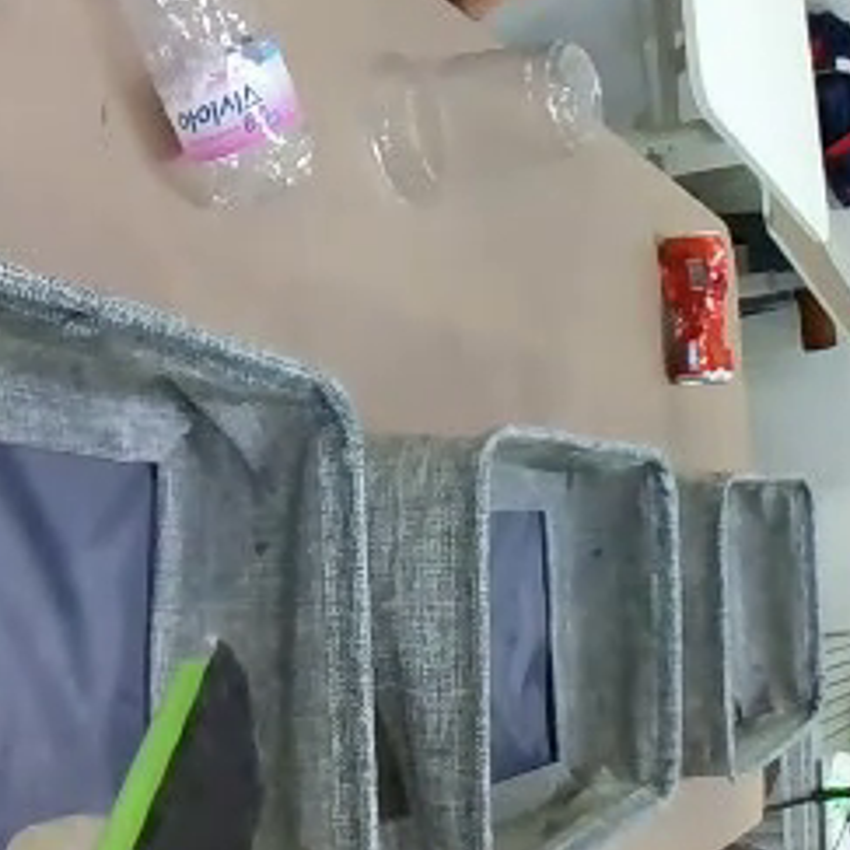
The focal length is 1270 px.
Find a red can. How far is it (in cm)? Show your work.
Position in the image: (694, 260)
Opposite edges: (696, 236), (696, 383)
Size in the image = 383 − 236 = 147 px
Actual size ≈ 12.5 cm
Depth = focal length × actual size ÷ size in the image = 1270 × 12.5 ÷ 147 = 108.0 cm
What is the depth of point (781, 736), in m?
0.99
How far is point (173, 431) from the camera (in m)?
0.48
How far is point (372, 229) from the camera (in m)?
0.66
